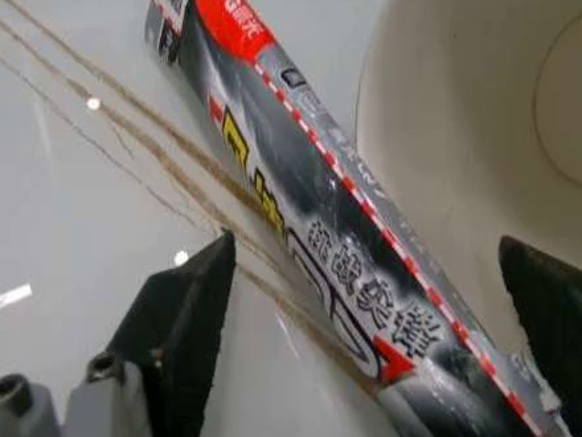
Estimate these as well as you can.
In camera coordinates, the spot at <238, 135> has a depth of 142 mm.
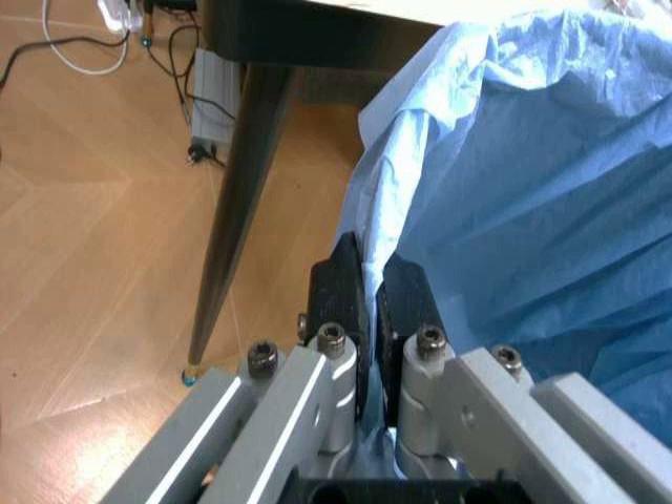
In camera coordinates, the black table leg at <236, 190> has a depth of 390 mm.
